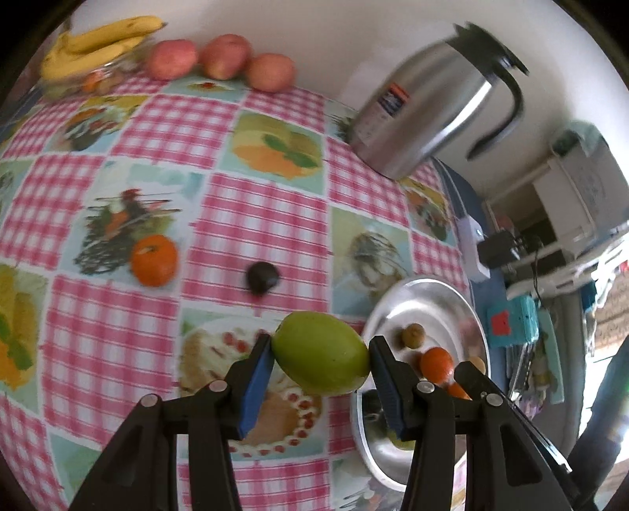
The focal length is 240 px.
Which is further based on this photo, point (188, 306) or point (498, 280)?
point (498, 280)

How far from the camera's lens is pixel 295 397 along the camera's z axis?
172 millimetres

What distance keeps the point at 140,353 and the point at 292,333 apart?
0.12 metres

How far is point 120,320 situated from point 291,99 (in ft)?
1.19

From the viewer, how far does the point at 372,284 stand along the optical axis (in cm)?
24.3

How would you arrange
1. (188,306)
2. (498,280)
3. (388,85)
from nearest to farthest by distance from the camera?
(188,306), (388,85), (498,280)

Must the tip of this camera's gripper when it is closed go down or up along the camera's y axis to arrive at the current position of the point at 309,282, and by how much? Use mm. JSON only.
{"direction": "up", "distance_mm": 30}

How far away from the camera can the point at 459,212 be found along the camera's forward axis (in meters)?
0.41

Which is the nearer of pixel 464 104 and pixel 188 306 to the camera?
pixel 188 306

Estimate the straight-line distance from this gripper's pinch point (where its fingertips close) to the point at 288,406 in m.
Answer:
0.08

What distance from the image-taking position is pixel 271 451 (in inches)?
5.80

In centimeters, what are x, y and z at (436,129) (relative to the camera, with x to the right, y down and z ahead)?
(15.1, -18.9, 24.1)

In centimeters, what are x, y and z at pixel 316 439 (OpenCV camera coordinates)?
(-0.2, 13.3, 16.6)

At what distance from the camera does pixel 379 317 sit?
20.4cm

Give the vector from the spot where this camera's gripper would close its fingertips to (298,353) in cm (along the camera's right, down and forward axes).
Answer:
(-0.9, -0.2, -2.9)

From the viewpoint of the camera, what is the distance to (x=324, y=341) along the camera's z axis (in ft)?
0.34

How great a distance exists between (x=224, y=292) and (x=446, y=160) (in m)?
0.56

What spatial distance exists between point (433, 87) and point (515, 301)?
334 mm

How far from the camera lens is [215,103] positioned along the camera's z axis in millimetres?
226

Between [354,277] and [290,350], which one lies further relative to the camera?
[354,277]

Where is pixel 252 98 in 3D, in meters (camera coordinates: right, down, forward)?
(-0.092, -0.248, 0.259)

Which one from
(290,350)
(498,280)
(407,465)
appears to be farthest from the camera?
(498,280)

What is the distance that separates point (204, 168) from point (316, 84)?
0.28m

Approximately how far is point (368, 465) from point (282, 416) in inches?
3.13

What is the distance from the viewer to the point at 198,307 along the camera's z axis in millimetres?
162

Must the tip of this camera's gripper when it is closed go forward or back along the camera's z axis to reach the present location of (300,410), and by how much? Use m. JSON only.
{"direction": "forward", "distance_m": 0.040}

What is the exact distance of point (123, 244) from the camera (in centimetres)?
14.4
